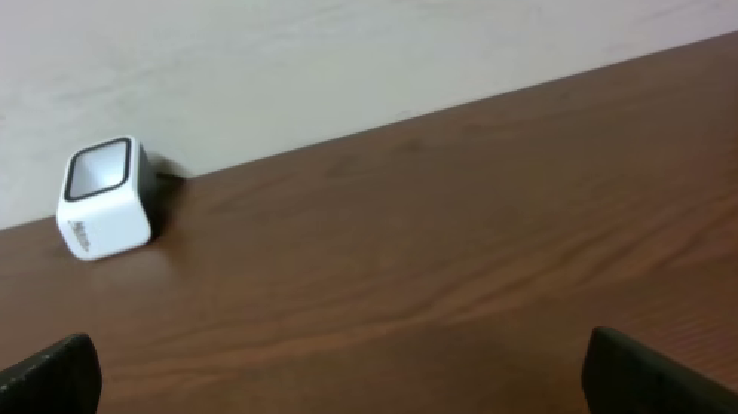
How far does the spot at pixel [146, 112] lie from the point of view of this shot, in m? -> around 0.553 m
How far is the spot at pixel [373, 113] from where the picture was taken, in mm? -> around 591 mm
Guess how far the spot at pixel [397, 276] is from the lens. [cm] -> around 36.7 cm
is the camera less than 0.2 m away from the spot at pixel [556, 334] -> no
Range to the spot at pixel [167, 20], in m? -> around 0.505 m
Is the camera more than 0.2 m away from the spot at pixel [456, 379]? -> yes
